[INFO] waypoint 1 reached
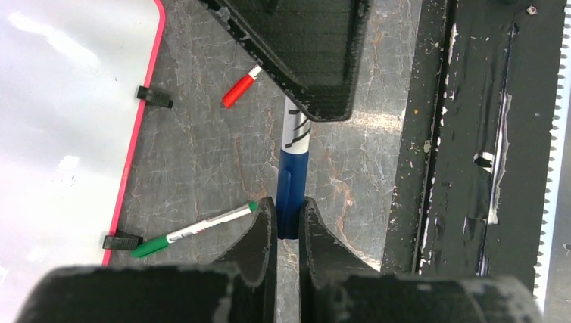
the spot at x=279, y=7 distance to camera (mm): 75
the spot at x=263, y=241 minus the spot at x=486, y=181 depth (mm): -237
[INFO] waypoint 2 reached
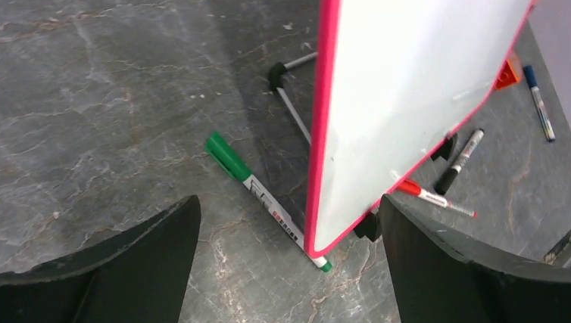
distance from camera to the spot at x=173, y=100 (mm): 240
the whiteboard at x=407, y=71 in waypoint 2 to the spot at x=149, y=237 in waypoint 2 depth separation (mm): 102
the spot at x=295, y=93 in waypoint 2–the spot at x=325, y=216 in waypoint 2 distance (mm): 131
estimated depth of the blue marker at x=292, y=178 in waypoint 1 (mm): 123
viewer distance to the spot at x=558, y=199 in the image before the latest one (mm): 323
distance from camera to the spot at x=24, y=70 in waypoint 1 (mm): 275
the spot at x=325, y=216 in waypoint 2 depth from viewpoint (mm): 211
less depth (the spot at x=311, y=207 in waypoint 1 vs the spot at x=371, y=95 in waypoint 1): spot at x=311, y=207 in waypoint 1
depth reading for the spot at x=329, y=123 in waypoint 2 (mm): 160
